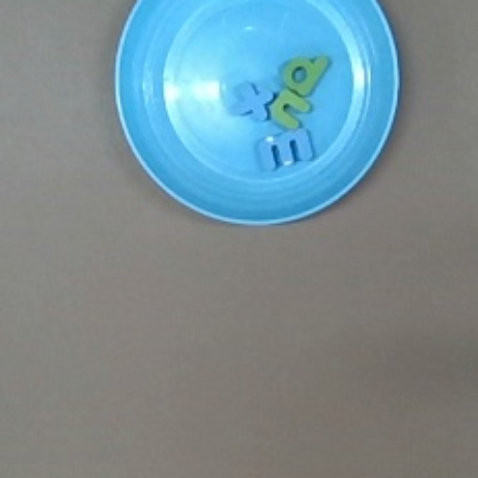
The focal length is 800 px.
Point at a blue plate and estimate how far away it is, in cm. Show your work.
Pixel: (257, 58)
Opposite edges: (116, 79), (398, 79)
Apparent span = 398 - 116 = 282 px
Physical span ≈ 19.8 cm
Distance = focal length · physical span / apparent span = 800 · 19.8 / 282 = 56.2 cm
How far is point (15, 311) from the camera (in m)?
0.617
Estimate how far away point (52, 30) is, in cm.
58.1
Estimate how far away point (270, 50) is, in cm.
57.6
